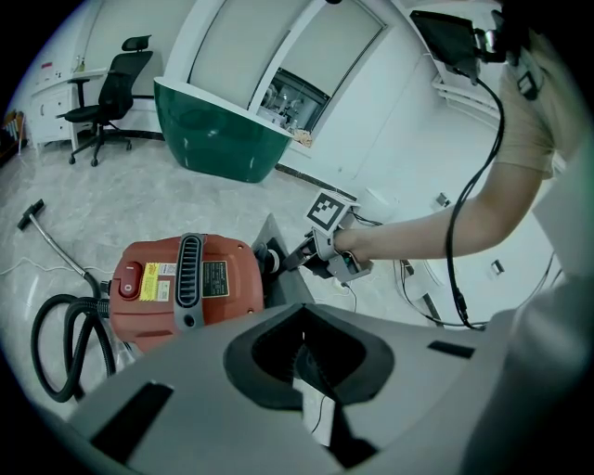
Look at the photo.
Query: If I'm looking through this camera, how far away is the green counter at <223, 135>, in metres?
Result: I'd say 0.792 metres.
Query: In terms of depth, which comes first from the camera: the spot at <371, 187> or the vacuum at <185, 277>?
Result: The nearer one is the vacuum at <185, 277>.
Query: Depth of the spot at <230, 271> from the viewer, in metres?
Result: Close to 0.213 metres.
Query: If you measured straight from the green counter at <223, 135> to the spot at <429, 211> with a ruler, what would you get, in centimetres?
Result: Roughly 252.5 centimetres.
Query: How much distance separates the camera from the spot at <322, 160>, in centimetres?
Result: Maybe 182.3 centimetres.
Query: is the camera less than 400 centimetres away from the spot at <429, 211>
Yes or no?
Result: yes
